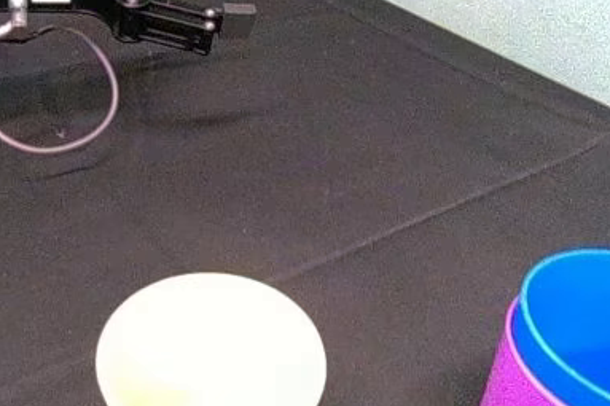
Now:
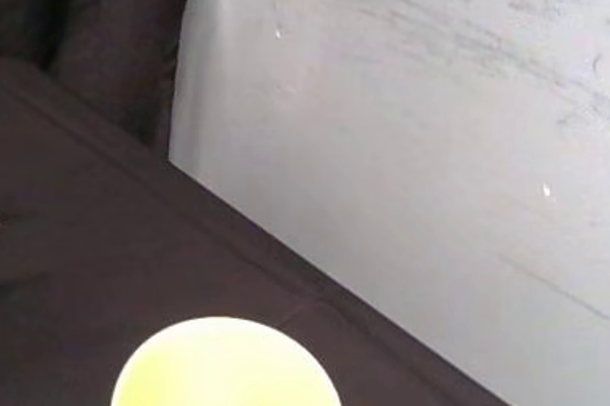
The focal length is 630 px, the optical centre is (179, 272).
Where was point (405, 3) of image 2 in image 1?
out of view
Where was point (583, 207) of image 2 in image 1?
out of view
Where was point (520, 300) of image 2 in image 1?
out of view
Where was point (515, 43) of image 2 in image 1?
out of view
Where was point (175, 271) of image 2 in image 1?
[429, 103]
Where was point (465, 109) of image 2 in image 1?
out of view
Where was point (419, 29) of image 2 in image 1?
out of view
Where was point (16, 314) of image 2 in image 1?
[256, 138]
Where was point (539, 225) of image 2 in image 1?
out of view
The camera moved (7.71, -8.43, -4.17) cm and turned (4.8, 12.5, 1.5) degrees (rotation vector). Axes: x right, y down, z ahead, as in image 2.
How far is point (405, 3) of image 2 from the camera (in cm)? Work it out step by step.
Same point in image 1: out of view, so can't triangulate
Estimated depth ≈ 69.1 cm
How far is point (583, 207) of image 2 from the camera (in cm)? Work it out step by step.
Same point in image 1: out of view, so can't triangulate
Estimated depth ≈ 60.5 cm
